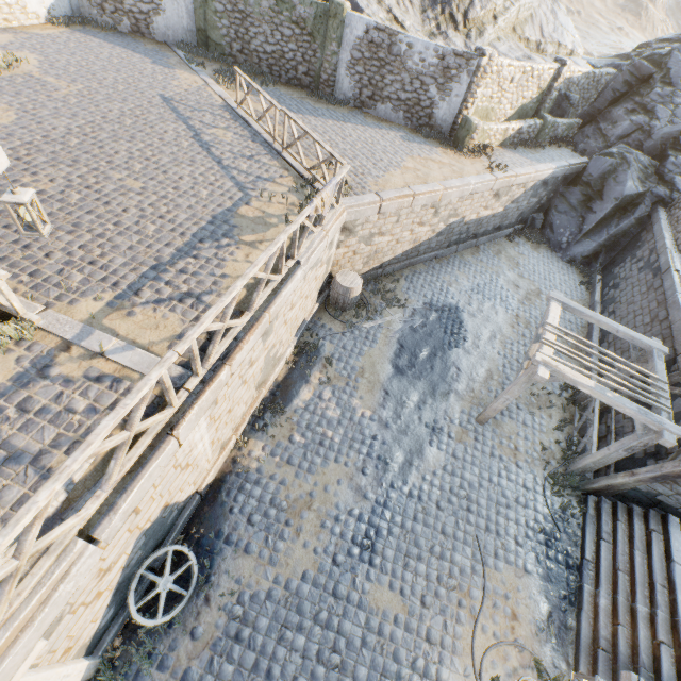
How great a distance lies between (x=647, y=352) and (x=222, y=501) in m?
11.4

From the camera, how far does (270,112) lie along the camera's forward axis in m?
13.3

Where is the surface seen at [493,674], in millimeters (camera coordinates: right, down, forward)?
(2941, 6425, 6559)

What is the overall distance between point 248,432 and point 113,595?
3851mm

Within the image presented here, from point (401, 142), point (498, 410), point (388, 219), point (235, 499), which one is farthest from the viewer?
point (401, 142)

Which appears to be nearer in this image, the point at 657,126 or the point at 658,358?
the point at 658,358

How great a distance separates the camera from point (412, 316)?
1245 centimetres

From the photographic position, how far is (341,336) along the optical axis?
11.2 m

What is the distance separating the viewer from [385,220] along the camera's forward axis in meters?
11.3

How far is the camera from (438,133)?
49.6 ft

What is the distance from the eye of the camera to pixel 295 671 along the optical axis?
604 centimetres

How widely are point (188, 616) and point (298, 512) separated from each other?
2606 mm

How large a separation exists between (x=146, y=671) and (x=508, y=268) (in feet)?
56.9

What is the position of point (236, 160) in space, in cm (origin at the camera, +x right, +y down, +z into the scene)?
(-318, -553, 1044)

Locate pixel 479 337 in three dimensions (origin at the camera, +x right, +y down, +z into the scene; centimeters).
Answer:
(507, -10, 1244)

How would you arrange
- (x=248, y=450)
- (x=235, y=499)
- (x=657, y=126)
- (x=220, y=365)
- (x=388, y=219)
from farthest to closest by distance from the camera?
(x=657, y=126) → (x=388, y=219) → (x=248, y=450) → (x=235, y=499) → (x=220, y=365)

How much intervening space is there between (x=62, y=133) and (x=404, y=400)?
1224 centimetres

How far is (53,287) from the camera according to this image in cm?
618

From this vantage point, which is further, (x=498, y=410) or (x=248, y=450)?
(x=498, y=410)

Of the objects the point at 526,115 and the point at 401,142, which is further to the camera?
the point at 526,115

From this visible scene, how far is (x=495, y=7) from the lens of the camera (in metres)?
18.7

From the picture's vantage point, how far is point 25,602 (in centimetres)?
351

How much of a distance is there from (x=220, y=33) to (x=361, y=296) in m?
14.0
